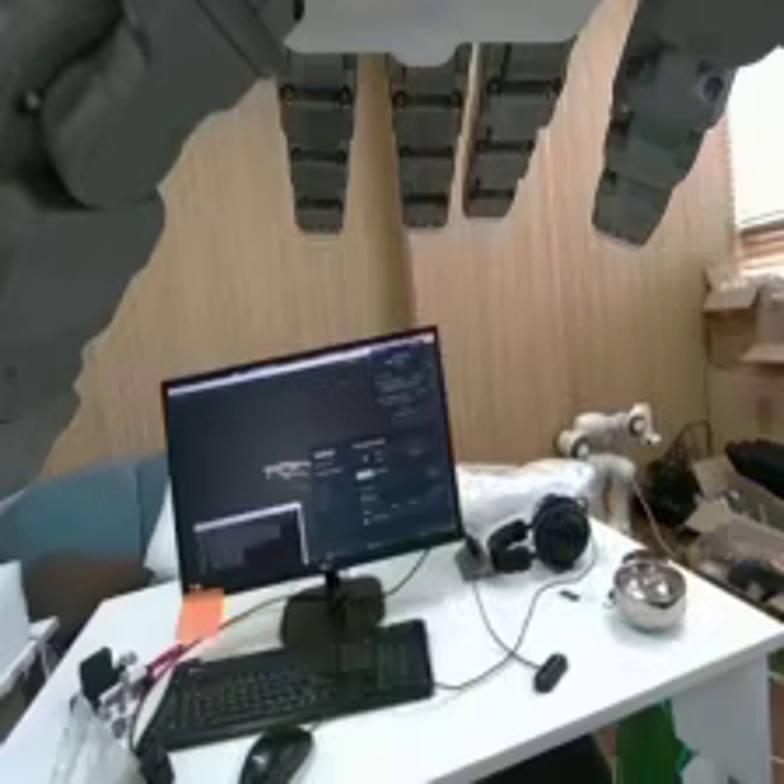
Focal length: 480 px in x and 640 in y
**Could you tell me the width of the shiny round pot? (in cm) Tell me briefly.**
I'd say 10.7 cm.

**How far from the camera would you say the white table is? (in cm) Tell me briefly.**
Approximately 64.8 cm.

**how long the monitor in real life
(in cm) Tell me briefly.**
Approximately 54.0 cm.

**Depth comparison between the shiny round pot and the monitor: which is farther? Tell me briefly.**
It's the monitor.

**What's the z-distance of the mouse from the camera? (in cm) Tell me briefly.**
That's 60.5 cm.

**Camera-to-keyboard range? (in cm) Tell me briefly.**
Close to 75.1 cm.

